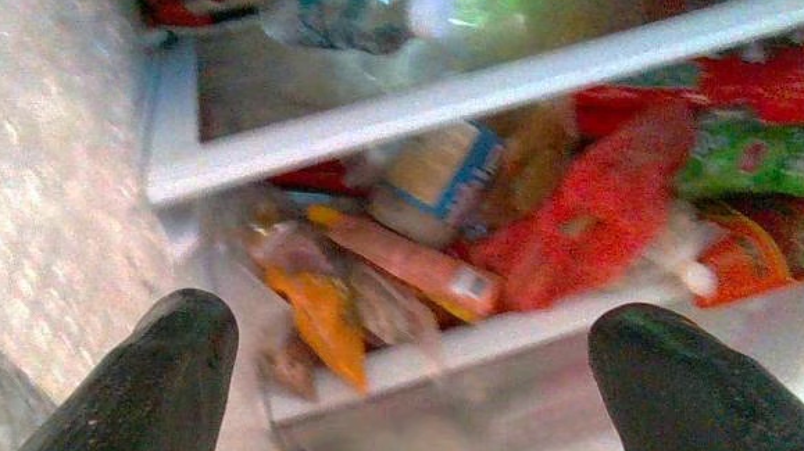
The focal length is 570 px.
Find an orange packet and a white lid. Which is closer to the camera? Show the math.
Orange packet: pixel (465, 290), depth: about 44.6 cm
White lid: pixel (432, 3), depth: about 33.3 cm
Comparison: 33.3 < 44.6
Closer: white lid
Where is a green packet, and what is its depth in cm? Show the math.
Location: (743, 156)
Endpoints: (747, 118), (747, 193)
Span in the image = 193 - 118 = 75 px
Real span: about 5.6 cm
Distance from the camera = focal length * real span / span in the image = 570 * 5.6 / 75 = 42.6 cm
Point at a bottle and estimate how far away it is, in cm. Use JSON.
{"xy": [364, 7], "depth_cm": 36.1}
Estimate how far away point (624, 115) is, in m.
0.439
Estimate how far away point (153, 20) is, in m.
0.432
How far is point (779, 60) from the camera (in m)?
0.405
